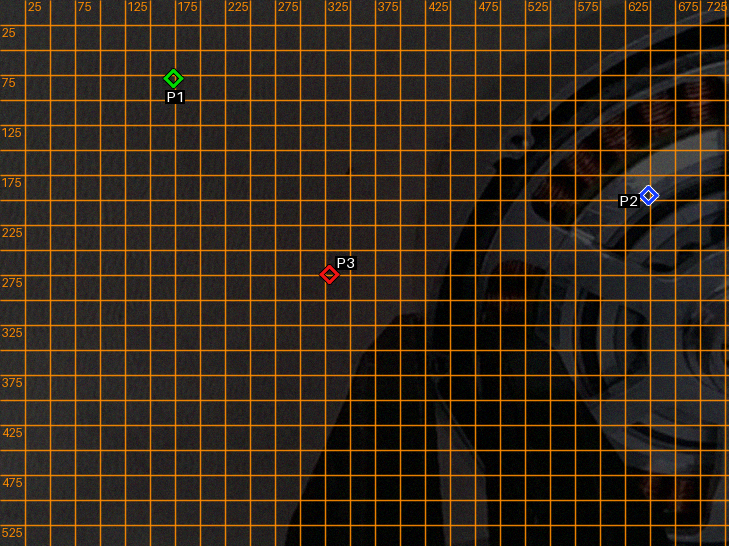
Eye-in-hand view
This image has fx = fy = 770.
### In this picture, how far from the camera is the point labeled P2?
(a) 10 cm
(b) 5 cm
a

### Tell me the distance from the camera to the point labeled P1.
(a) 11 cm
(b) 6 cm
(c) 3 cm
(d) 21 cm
a

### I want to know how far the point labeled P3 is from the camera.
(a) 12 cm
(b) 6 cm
a

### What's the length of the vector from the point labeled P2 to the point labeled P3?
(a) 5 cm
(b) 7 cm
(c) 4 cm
a

